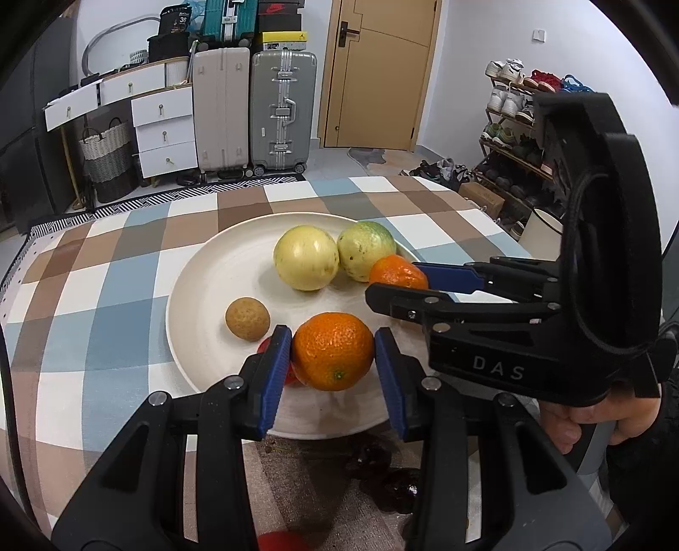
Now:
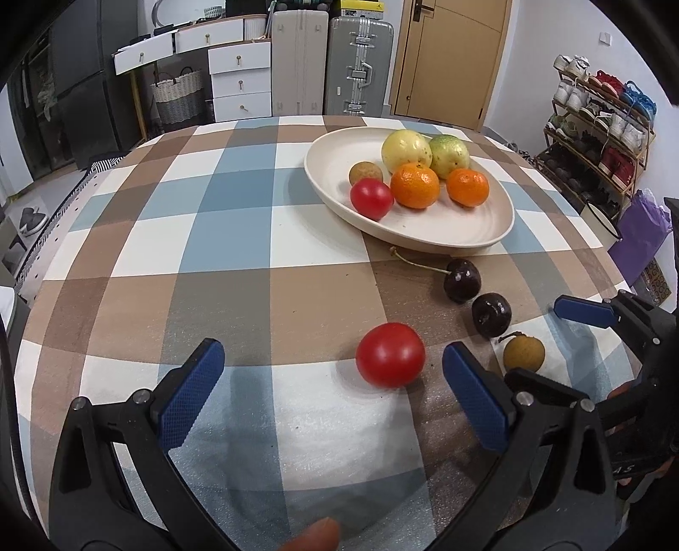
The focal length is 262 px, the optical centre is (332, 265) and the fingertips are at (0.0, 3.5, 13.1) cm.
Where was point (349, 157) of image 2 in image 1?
[236, 267]
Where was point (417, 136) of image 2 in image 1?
[319, 232]
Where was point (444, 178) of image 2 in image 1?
[362, 280]
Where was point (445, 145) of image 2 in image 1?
[358, 240]
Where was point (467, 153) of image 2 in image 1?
[389, 239]
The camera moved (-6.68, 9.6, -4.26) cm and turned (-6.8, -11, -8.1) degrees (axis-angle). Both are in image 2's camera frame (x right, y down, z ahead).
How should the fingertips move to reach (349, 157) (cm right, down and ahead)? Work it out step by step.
Match in image 1: (236, 267)
Lens distortion: too large to triangulate
Depth by eye ≈ 29.7 cm
Right of the camera ≈ 2.2 cm
Down from the camera ≈ -13.2 cm
Offset = (right, down, depth) − fingertips = (2.2, -13.2, 29.7) − (0.0, 3.5, 13.1) = (2.2, -16.7, 16.6) cm
Would the fingertips close on that exact spot? no
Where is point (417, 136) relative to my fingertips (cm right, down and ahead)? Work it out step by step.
Match in image 1: (319, 232)
Lens distortion: too large to triangulate
Depth by eye ≈ 24.6 cm
Right of the camera ≈ 9.2 cm
Down from the camera ≈ -14.0 cm
Offset = (right, down, depth) − fingertips = (9.2, -14.0, 24.6) − (0.0, 3.5, 13.1) = (9.2, -17.5, 11.5) cm
Would the fingertips close on that exact spot? no
